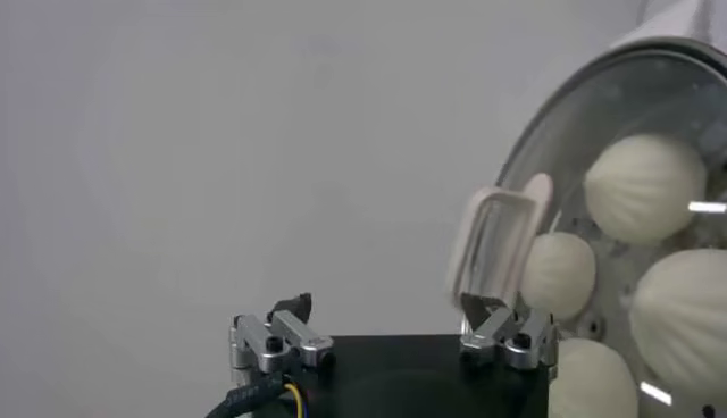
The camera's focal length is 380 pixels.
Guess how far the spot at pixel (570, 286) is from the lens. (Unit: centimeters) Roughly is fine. 32 cm
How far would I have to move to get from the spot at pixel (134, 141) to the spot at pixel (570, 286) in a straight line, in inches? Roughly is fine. 23 in
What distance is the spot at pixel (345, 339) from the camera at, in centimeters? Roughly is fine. 17 cm
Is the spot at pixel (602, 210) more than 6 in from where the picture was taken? yep
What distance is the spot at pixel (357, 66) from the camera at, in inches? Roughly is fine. 22 in
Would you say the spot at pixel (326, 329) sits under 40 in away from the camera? yep
